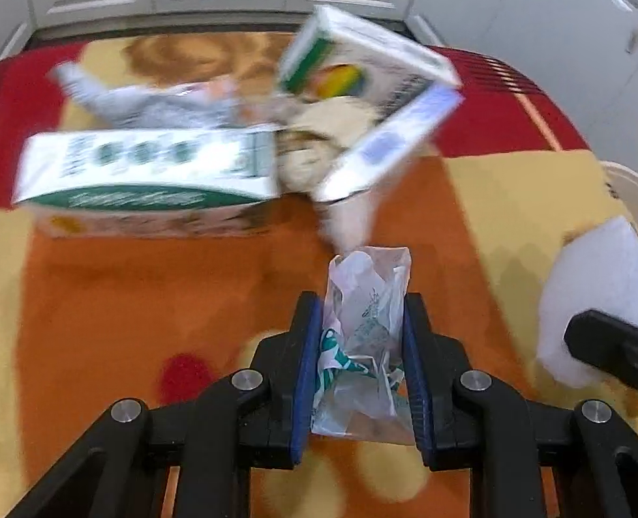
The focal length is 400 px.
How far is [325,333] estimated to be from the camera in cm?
11.4

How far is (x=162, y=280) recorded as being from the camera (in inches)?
7.27

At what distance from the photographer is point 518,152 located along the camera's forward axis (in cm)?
28.2

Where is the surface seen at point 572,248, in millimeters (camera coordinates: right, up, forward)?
(98, 2, 134)

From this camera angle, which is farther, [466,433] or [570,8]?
[570,8]

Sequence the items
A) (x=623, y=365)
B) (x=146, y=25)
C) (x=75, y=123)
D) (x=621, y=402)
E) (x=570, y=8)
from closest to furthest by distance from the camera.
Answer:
(x=623, y=365), (x=621, y=402), (x=75, y=123), (x=570, y=8), (x=146, y=25)

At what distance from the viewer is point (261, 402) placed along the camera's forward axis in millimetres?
82

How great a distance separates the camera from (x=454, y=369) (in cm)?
8.5

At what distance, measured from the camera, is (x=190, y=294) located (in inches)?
7.26

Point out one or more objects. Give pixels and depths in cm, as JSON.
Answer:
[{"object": "green-and-white carton", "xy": [150, 182], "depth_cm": 15.3}, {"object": "white-and-blue open box", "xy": [389, 143], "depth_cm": 19.0}]

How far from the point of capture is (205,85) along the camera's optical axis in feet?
0.558

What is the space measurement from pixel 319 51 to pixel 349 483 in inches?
8.26

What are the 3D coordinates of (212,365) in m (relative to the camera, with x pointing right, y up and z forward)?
(-0.047, -0.047, 0.169)

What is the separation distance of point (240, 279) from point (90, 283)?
0.253 feet

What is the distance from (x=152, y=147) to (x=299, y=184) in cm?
7.2

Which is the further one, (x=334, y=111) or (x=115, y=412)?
(x=334, y=111)

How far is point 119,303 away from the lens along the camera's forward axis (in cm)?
17.5
